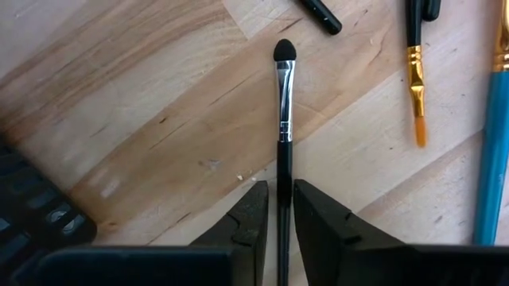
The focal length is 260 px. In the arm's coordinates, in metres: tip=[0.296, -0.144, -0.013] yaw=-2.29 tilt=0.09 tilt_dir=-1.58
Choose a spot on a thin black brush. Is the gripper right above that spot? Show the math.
Thin black brush: pixel (282, 143)
Going straight down, the gripper lands at: (280, 190)
Error right in the picture ≈ 0.001 m
Error up in the picture ≈ 0.021 m
Picture right, in the arm's axes = (cos(yaw), sin(yaw)) = (cos(-2.29), sin(-2.29)) = (-0.659, -0.752)
Picture up, in the arm's axes = (-sin(yaw), cos(yaw)) = (0.752, -0.659)
Move = error right × picture right + error up × picture up = 0.001 × (-0.659, -0.752) + 0.021 × (0.752, -0.659) = (0.015, -0.015) m
Goal = tip + move = (0.296, -0.144) + (0.015, -0.015) = (0.311, -0.159) m
Length of the move = √(0.015² + (-0.015)²) = 0.021 m
Lined up (within 0.02 m)? 0.021 ≥ 0.02, so no
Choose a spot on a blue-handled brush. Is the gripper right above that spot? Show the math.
Blue-handled brush: pixel (493, 151)
Going straight down, the gripper lands at: (280, 190)
Error right in the picture ≈ 0.088 m
Error up in the picture ≈ 0.017 m
Picture right, in the arm's axes = (cos(yaw), sin(yaw)) = (cos(-2.29), sin(-2.29)) = (-0.659, -0.752)
Picture up, in the arm's axes = (-sin(yaw), cos(yaw)) = (0.752, -0.659)
Move = error right × picture right + error up × picture up = 0.088 × (-0.659, -0.752) + 0.017 × (0.752, -0.659) = (-0.045, -0.077) m
Goal = tip + move = (0.296, -0.144) + (-0.045, -0.077) = (0.251, -0.221) m
Length of the move = √((-0.045)² + (-0.077)²) = 0.089 m
Lined up (within 0.02 m)? 0.089 ≥ 0.02, so no
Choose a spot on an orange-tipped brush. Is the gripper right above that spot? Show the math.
Orange-tipped brush: pixel (415, 71)
Going straight down, the gripper lands at: (280, 190)
Error right in the picture ≈ 0.051 m
Error up in the picture ≈ 0.048 m
Picture right, in the arm's axes = (cos(yaw), sin(yaw)) = (cos(-2.29), sin(-2.29)) = (-0.659, -0.752)
Picture up, in the arm's axes = (-sin(yaw), cos(yaw)) = (0.752, -0.659)
Move = error right × picture right + error up × picture up = 0.051 × (-0.659, -0.752) + 0.048 × (0.752, -0.659) = (0.002, -0.070) m
Goal = tip + move = (0.296, -0.144) + (0.002, -0.070) = (0.298, -0.214) m
Length of the move = √(0.002² + (-0.070)²) = 0.070 m
Lined up (within 0.02 m)? 0.070 ≥ 0.02, so no
